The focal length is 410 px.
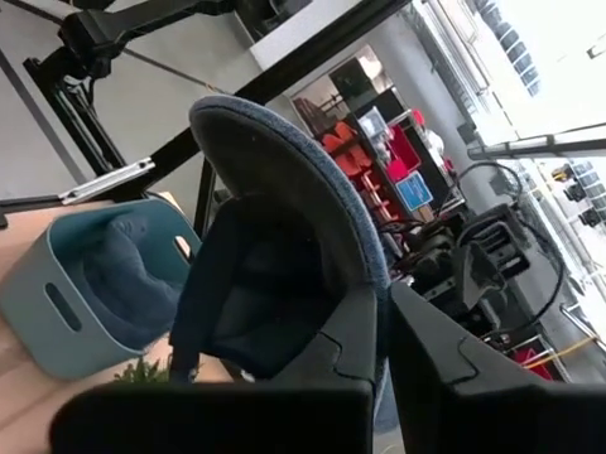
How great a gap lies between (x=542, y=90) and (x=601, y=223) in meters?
1.676

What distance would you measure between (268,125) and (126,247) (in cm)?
48.3

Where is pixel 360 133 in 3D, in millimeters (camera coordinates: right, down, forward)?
(406, -657, 2837)

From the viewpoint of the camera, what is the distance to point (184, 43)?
4.721 m

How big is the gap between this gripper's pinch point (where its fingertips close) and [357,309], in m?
0.024

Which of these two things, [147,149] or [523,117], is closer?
[147,149]

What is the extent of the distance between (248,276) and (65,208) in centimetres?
62.0

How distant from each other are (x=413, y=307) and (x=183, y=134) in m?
0.703

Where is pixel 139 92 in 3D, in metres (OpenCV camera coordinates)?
(-1.209, -1.000, 3.138)

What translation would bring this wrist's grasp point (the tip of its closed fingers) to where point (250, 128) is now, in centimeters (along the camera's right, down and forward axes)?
(-3.5, -4.8, 1.2)

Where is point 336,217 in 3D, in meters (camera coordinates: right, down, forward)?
(0.009, -0.003, 0.112)

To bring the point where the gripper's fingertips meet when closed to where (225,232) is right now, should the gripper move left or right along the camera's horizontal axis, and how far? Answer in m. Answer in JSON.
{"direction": "left", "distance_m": 0.049}

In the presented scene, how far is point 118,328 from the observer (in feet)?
1.666

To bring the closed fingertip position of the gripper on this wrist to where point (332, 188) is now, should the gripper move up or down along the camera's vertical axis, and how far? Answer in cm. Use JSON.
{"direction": "up", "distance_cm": 2.9}

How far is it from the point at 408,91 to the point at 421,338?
17.653ft

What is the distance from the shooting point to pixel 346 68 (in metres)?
5.359

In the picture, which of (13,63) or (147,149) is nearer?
(13,63)

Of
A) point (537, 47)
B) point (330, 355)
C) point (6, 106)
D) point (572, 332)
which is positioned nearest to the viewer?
point (330, 355)

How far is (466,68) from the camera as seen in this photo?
456.8 cm

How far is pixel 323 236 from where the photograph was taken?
13.1cm

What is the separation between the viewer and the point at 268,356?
0.150m

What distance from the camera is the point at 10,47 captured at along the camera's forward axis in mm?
2282

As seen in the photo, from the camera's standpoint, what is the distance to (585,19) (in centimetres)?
305.3

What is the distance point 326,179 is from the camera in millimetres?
108

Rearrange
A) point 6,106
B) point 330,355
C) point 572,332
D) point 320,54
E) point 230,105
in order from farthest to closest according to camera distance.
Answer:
point 572,332 → point 6,106 → point 320,54 → point 230,105 → point 330,355

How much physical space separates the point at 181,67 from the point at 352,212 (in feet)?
14.891

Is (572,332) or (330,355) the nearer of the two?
(330,355)
